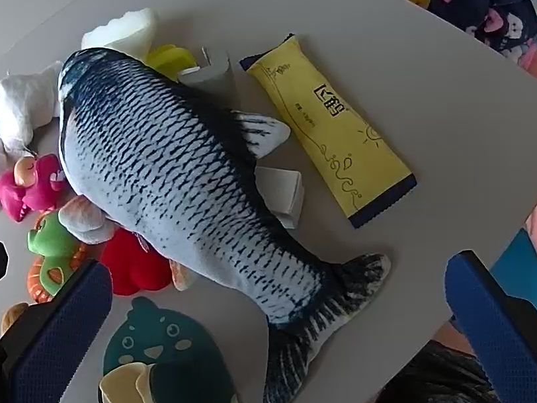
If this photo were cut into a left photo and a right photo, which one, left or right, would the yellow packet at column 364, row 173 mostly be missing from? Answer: left
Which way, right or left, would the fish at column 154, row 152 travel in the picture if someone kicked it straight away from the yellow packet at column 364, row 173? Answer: left
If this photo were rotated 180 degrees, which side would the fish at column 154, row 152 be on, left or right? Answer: right
